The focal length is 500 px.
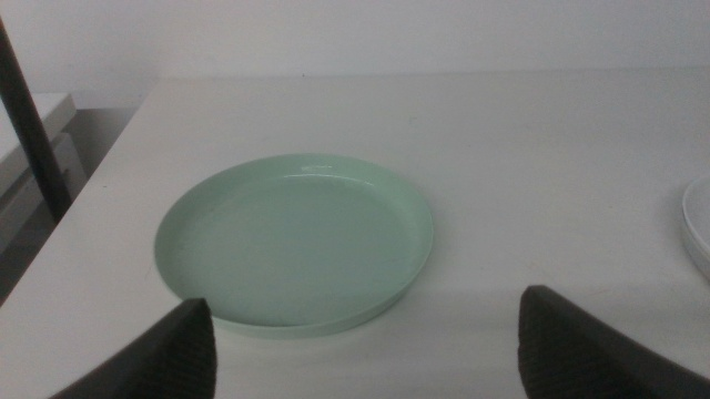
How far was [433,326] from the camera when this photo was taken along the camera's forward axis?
0.280m

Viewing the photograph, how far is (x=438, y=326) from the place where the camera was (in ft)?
0.922

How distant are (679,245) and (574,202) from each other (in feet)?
0.241

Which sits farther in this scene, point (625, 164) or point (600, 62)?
point (600, 62)

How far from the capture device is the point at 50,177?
15.15 inches

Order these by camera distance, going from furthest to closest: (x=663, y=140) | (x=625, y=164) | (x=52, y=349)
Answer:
(x=663, y=140), (x=625, y=164), (x=52, y=349)

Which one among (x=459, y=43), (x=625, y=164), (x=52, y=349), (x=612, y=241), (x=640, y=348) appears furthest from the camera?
(x=459, y=43)

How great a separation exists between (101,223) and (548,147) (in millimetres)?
373

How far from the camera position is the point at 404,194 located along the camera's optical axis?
1.211 feet

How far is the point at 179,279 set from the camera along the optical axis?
31.2cm

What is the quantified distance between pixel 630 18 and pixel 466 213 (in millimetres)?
368

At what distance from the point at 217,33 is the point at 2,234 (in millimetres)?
296

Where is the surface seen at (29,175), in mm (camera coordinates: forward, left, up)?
(463, 304, 24)

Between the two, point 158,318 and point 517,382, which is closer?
point 517,382

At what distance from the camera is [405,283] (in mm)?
285

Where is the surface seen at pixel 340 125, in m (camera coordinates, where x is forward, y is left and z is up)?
(0.499, 0.020, 0.076)

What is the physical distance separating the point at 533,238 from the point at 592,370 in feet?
0.885

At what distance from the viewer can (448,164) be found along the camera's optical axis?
1.415ft

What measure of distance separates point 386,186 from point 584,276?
14.9 cm

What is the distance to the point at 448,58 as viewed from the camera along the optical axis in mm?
587

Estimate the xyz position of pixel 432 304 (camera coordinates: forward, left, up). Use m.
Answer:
(0.295, -0.042, -0.060)

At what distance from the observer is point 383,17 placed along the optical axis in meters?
0.559

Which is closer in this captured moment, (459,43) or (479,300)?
(479,300)
